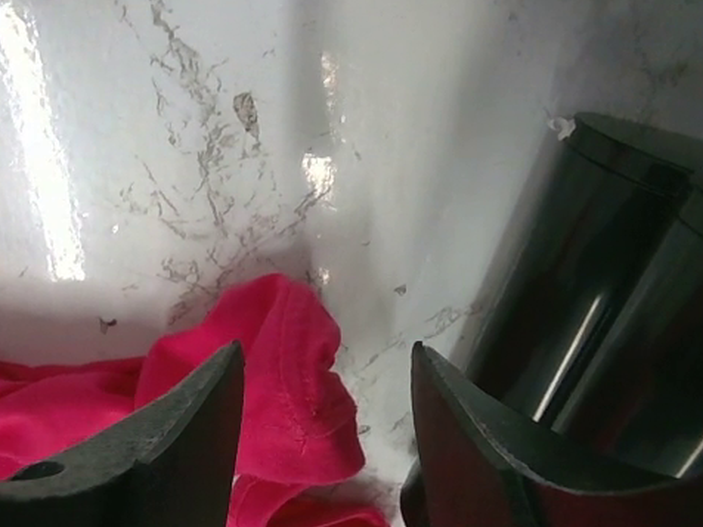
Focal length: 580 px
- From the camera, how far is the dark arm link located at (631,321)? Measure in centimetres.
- 15.7 cm from the camera.
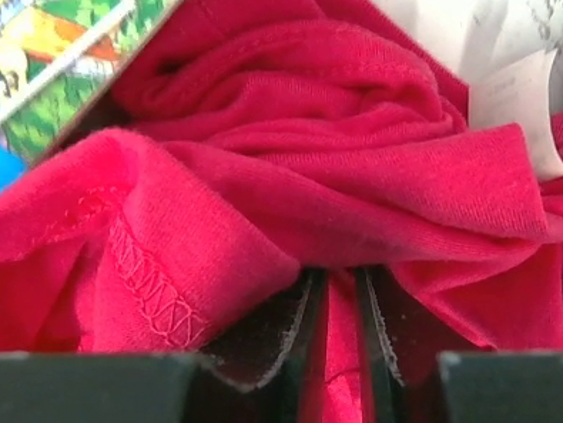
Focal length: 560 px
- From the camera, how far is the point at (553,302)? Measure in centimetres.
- 12.1 cm from the camera.
